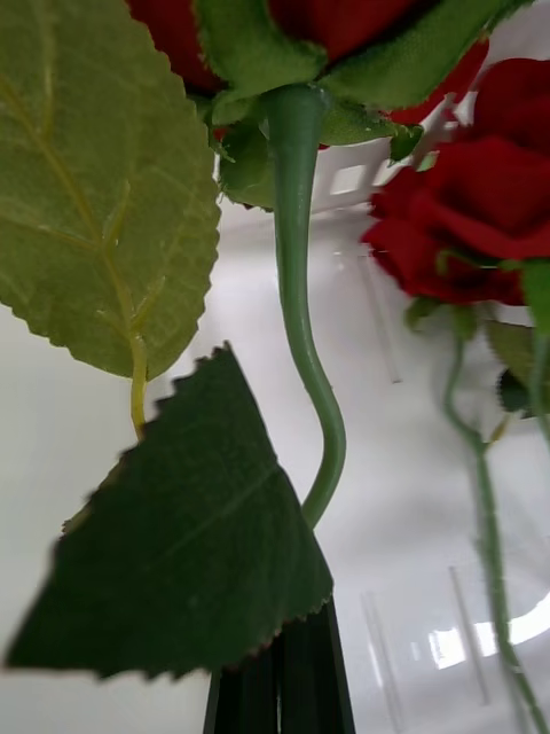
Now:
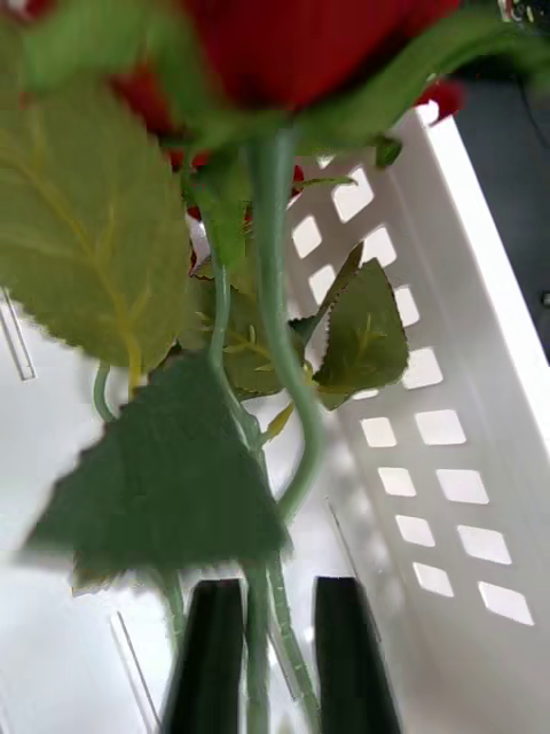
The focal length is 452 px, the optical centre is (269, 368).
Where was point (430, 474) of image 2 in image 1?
out of view
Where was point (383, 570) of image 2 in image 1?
out of view
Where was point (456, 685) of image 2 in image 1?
out of view
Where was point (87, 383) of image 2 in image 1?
[442, 390]
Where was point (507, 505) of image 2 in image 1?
out of view
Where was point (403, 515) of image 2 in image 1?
out of view
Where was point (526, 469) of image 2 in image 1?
out of view
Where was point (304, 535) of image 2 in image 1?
out of view
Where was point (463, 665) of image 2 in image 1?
out of view
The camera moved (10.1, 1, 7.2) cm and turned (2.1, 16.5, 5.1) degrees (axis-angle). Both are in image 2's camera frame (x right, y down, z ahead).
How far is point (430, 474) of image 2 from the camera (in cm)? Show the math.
Same point in image 1: out of view, so can't triangulate
Depth: about 19.8 cm
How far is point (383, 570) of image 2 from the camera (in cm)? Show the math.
Same point in image 1: out of view, so can't triangulate
Depth: about 22.2 cm
